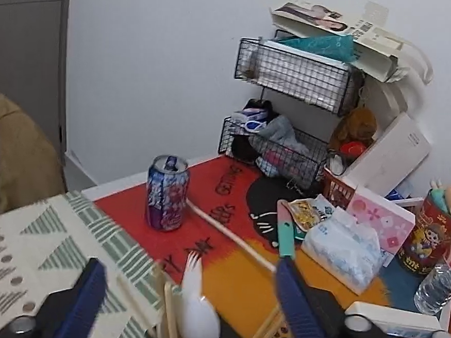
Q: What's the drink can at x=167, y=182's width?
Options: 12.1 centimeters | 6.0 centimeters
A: 6.0 centimeters
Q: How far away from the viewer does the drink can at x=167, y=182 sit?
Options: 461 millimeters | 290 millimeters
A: 461 millimeters
